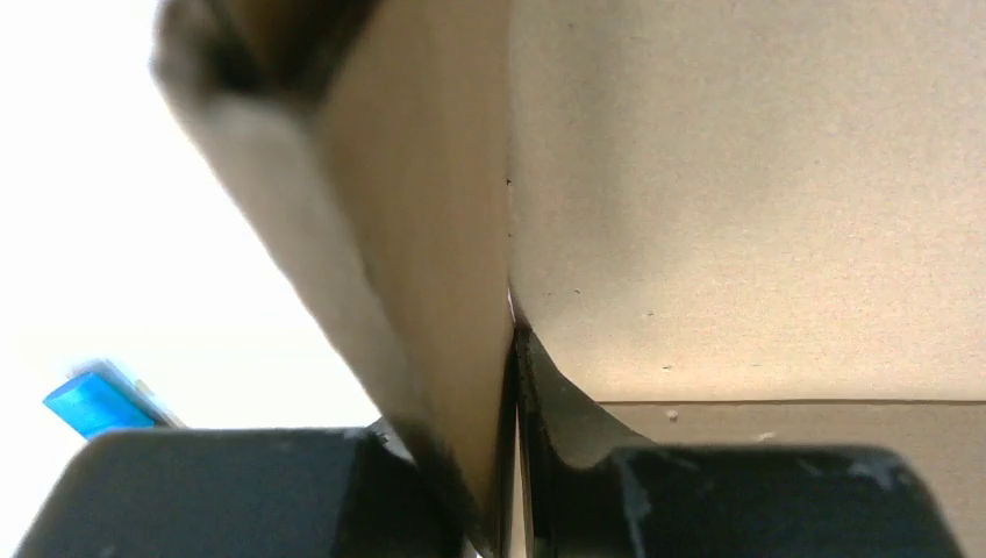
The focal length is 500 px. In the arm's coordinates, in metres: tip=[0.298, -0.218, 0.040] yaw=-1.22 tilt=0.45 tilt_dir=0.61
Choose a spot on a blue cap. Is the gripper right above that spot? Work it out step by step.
Blue cap: pixel (87, 401)
Spot straight below the gripper: (510, 305)
Error right in the picture ≈ -0.166 m
Error up in the picture ≈ -0.048 m
Picture right, in the arm's axes = (cos(yaw), sin(yaw)) = (cos(-1.22), sin(-1.22)) = (0.344, -0.939)
Picture up, in the arm's axes = (-sin(yaw), cos(yaw)) = (0.939, 0.344)
Move = error right × picture right + error up × picture up = -0.166 × (0.344, -0.939) + (-0.048) × (0.939, 0.344) = (-0.102, 0.139) m
Goal = tip + move = (0.298, -0.218) + (-0.102, 0.139) = (0.196, -0.079) m
Distance to move = √((-0.102)² + 0.139²) = 0.172 m
Lined up (within 0.02 m)? 0.172 ≥ 0.02, so no
